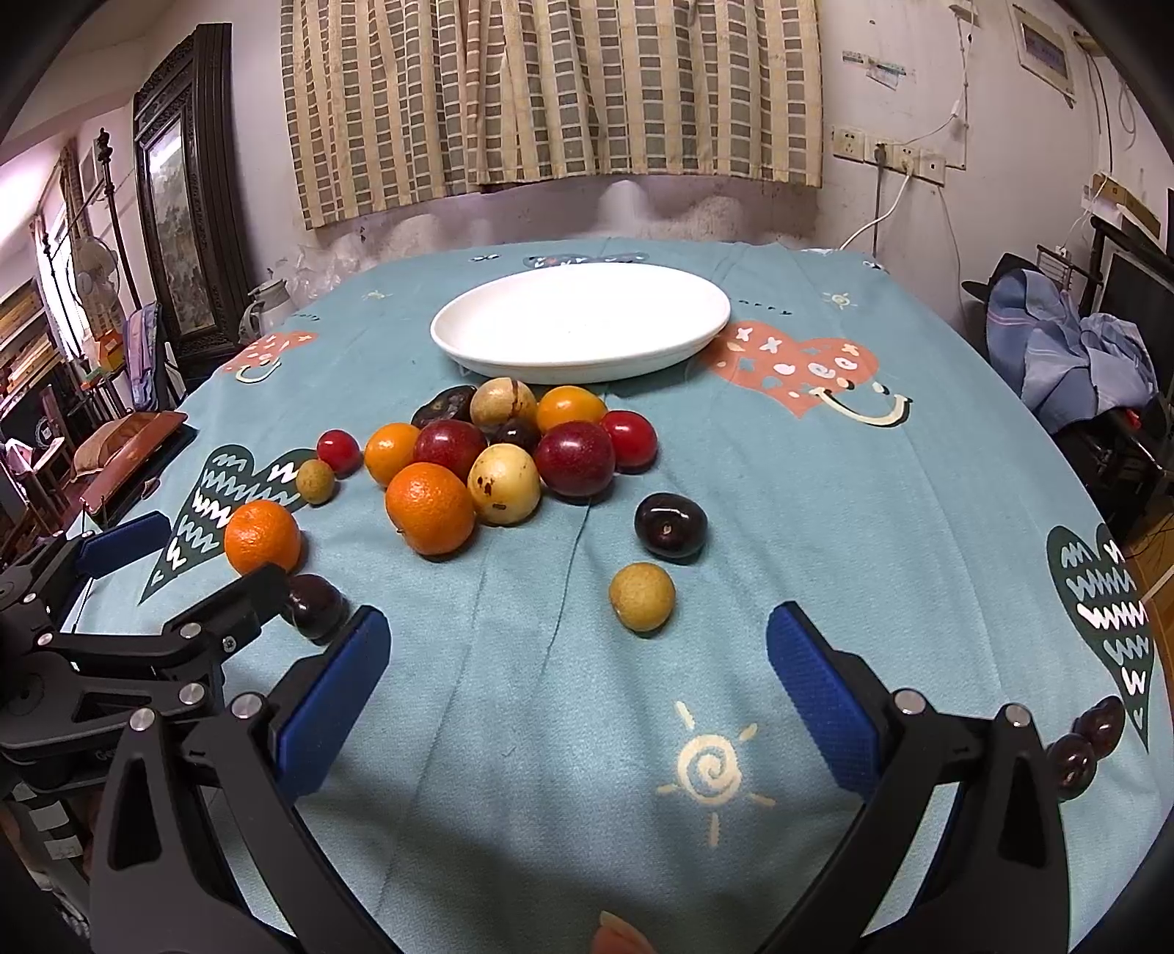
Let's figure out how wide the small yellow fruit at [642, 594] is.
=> 0.025m
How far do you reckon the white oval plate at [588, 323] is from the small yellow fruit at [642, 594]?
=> 0.299m
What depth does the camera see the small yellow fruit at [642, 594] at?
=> 0.164m
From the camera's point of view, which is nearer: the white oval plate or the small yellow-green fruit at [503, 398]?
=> the small yellow-green fruit
